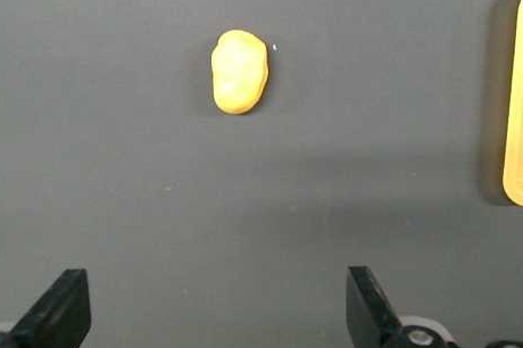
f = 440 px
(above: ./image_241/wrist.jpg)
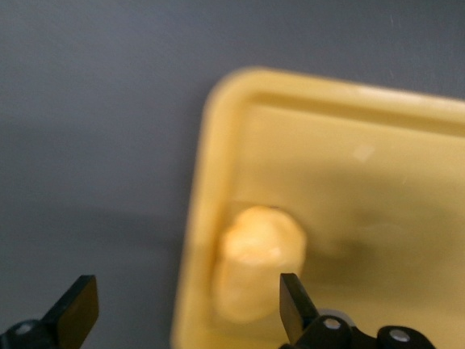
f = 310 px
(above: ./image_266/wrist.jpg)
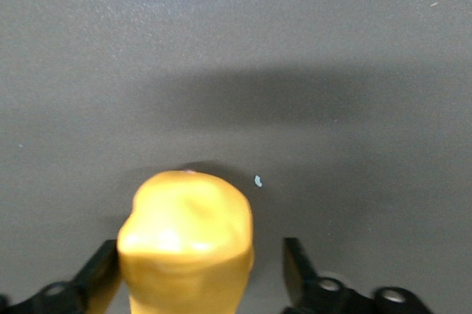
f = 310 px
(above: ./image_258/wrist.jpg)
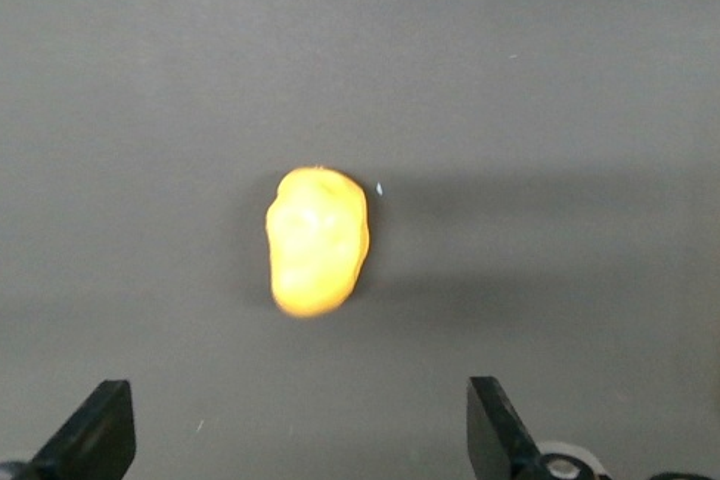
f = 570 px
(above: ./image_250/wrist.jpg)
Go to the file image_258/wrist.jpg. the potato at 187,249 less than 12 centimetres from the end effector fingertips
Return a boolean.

true

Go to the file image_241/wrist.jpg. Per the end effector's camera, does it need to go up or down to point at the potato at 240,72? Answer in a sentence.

In my own camera frame, to point at the potato at 240,72 I have to go up.

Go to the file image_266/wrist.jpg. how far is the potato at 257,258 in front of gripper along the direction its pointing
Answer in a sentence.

For the fingertips to be even with the potato at 257,258, the arm must advance 6.1 centimetres.

